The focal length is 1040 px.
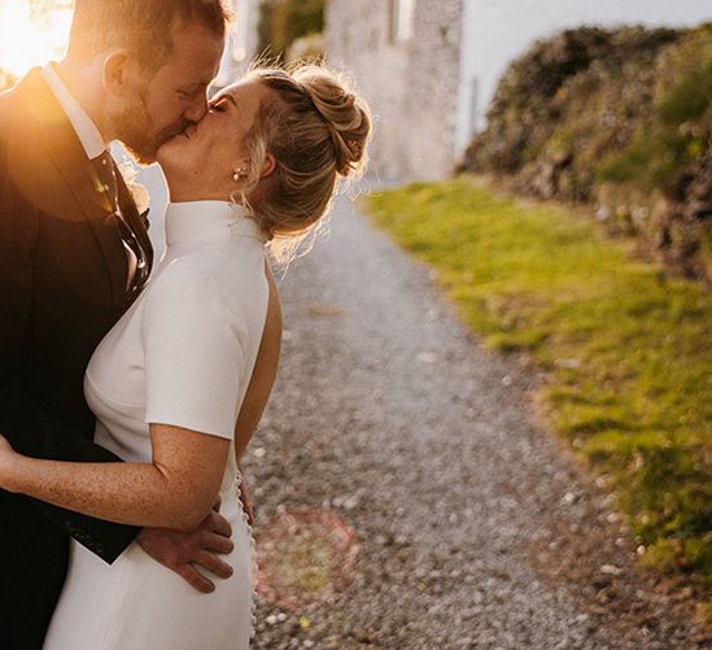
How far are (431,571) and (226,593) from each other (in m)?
2.68

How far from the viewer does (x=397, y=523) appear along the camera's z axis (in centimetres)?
500

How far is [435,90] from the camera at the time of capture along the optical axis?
18166 millimetres

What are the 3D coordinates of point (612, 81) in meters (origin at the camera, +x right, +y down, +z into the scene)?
(3.21, -3.05, 12.97)

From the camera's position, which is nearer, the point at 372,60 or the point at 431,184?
the point at 431,184

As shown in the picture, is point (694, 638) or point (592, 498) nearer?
point (694, 638)

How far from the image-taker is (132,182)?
236 cm

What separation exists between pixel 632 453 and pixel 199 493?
13.6 ft

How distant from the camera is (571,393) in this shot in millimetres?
6568

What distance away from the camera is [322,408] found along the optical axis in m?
6.60

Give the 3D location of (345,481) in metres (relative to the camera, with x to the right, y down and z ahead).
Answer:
(-0.05, 0.83, 5.47)

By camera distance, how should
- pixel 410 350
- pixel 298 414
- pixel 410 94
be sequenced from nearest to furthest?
pixel 298 414
pixel 410 350
pixel 410 94

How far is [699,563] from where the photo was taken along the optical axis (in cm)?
448

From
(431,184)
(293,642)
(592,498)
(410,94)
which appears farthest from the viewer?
(410,94)

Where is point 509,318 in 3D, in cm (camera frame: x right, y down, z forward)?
(123, -5, 832)

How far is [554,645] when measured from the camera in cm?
396

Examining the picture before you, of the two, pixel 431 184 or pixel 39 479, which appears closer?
pixel 39 479

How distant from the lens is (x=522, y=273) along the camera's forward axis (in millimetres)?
9651

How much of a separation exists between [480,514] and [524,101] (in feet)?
36.0

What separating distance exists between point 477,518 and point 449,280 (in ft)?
16.5

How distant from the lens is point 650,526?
4823mm

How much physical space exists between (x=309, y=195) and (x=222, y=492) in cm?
63

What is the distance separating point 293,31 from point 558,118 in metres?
15.5
